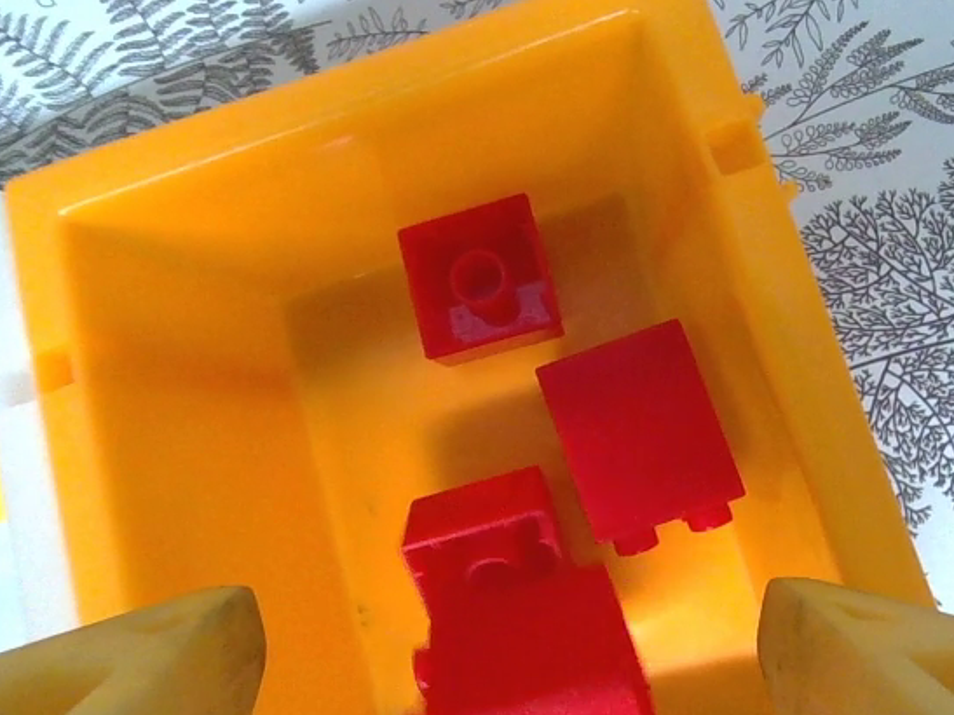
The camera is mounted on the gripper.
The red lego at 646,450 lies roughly 55 mm from the fingertips.
